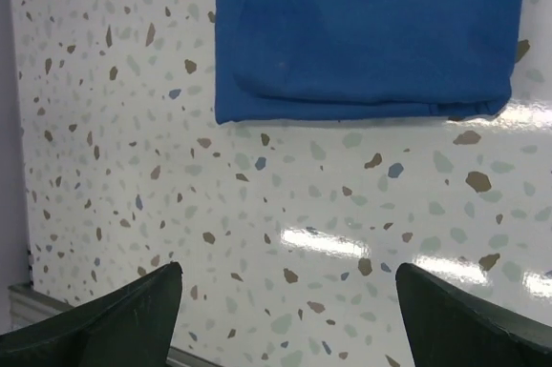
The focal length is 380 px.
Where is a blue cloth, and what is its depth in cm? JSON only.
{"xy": [302, 54], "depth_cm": 31.3}
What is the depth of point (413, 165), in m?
0.34
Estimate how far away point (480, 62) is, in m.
0.28
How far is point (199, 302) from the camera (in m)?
0.49
